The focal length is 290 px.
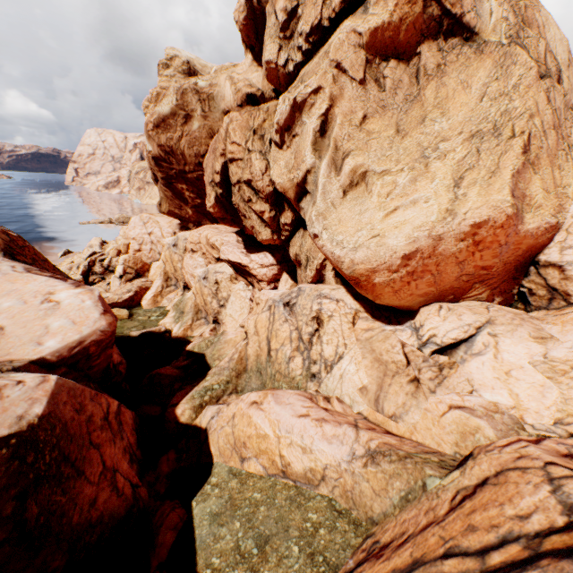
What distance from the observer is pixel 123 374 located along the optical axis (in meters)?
17.2

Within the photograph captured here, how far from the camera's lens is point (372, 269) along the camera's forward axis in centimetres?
1203

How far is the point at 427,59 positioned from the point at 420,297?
13.0 meters

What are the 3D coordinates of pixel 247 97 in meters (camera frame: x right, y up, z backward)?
(-2.81, 13.64, -20.64)

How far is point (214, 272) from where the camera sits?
2834 cm

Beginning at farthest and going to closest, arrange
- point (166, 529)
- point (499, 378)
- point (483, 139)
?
point (483, 139) > point (499, 378) > point (166, 529)

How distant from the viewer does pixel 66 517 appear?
26.4 feet

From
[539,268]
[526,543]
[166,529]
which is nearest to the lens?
[526,543]

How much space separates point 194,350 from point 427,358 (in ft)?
51.4

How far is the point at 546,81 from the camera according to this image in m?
14.7

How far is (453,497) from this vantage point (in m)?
6.40

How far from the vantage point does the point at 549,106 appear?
14.4 metres

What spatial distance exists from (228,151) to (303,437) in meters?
17.0

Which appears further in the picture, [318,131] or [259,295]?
[259,295]

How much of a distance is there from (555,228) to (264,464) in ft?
55.9

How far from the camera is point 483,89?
14281 mm

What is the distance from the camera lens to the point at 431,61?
15516 mm

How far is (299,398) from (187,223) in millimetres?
30080

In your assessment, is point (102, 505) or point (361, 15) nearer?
point (102, 505)

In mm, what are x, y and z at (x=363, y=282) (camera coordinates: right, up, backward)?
(3381, 176, -12508)

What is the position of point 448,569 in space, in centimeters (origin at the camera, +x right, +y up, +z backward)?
(247, -433, -438)

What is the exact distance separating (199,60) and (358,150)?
81.6 meters

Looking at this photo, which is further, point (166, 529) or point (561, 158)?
point (561, 158)
